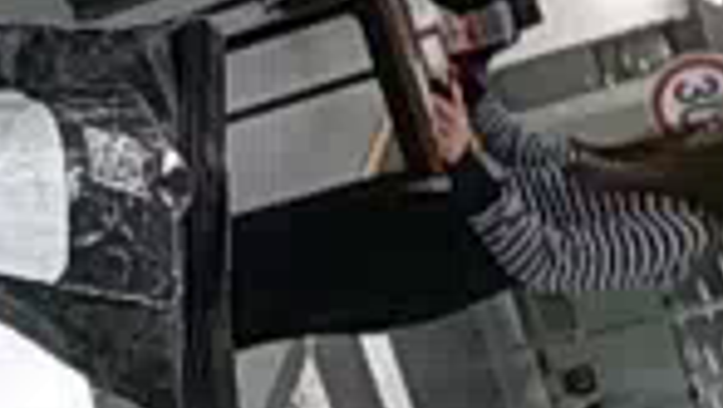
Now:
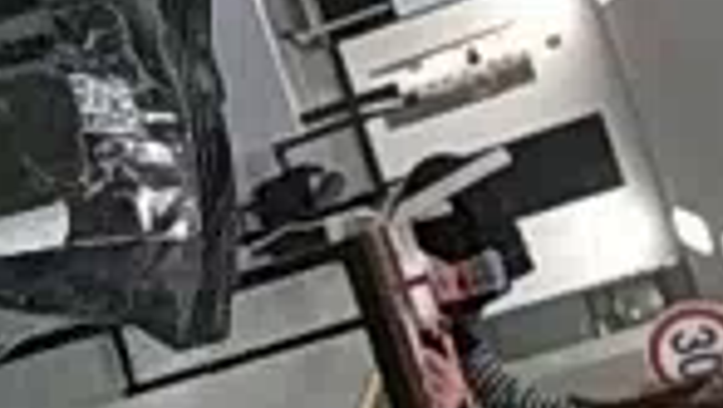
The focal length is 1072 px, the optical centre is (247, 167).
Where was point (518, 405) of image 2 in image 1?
[522, 149]
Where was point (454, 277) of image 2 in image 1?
[464, 28]
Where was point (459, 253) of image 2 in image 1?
[470, 4]
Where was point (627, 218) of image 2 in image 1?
out of view
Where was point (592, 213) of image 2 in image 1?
out of view
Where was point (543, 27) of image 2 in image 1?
out of view
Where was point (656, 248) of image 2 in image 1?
out of view
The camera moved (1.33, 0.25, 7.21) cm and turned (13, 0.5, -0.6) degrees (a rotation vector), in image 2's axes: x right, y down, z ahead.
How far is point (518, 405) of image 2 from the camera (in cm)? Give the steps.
Same point in image 1: (522, 149)
Lens distortion: small
With the camera's turn undone = (522, 149) rotated by (-13, -0.5, 0.6) degrees = (517, 398)
Shift in y = 398 - 405 = -7 px, too small to triangulate
Depth: about 193.7 cm
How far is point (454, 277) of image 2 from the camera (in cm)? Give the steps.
Same point in image 1: (464, 28)
Lens distortion: small
With the camera's turn undone = (464, 28) rotated by (-13, -0.5, 0.6) degrees = (454, 275)
Shift in y = 275 - 277 = -2 px, too small to triangulate
Depth: about 228.1 cm
